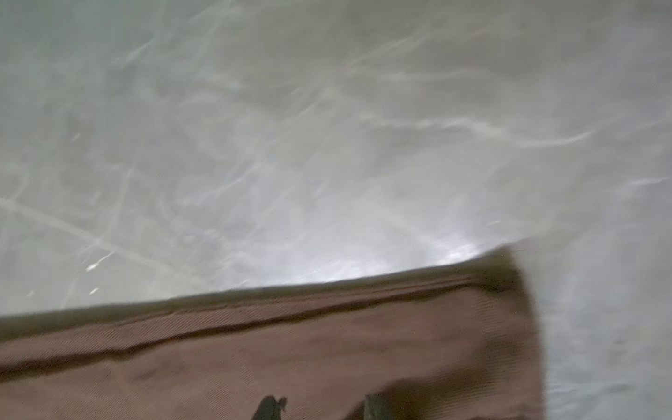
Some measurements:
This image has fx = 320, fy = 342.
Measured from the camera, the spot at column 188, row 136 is 0.136 m away.
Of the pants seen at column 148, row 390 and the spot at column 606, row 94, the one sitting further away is the pants seen at column 148, row 390.
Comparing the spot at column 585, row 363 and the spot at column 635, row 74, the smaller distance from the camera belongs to the spot at column 635, row 74.
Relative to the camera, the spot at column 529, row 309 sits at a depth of 0.158 m.
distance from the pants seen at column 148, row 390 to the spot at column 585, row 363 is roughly 0.253 m
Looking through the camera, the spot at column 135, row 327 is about 0.174 m away.
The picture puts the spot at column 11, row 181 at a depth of 0.148 m.
